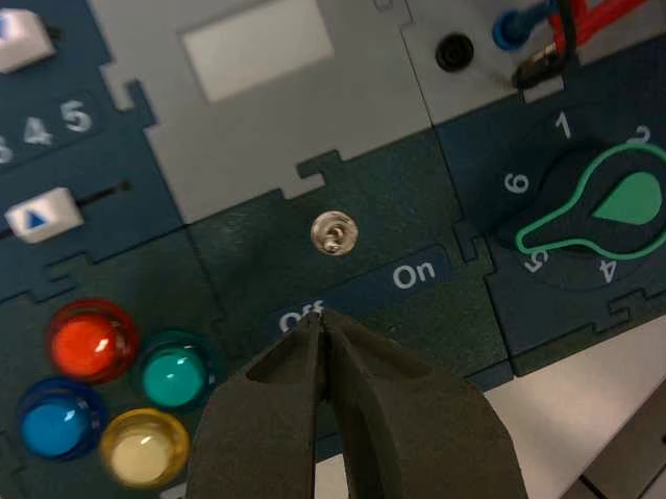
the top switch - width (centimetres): 1.8
